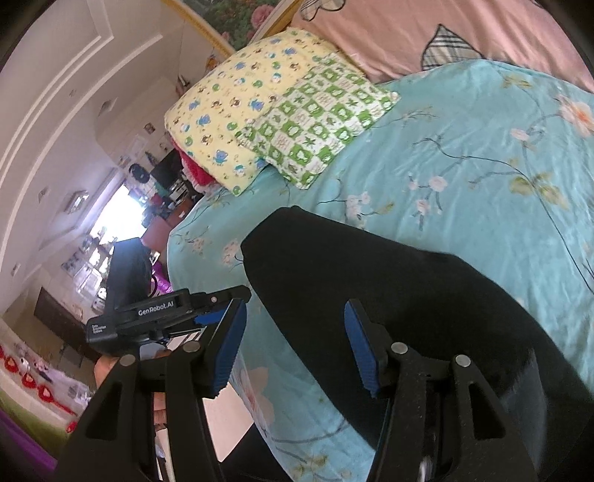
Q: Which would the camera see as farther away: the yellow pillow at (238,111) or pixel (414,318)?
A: yellow pillow at (238,111)
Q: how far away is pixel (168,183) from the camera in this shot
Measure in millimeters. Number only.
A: 2421
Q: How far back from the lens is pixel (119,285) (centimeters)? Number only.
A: 16.7
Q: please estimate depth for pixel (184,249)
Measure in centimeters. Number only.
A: 53.6
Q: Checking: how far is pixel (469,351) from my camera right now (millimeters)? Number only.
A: 112
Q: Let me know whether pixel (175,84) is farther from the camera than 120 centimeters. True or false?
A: true
